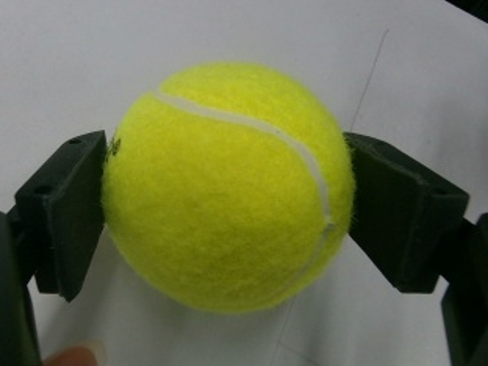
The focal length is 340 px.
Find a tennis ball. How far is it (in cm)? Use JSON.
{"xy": [229, 188], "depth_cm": 6.1}
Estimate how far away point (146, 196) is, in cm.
6.7
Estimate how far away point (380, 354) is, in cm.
12.3
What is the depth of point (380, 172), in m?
0.085
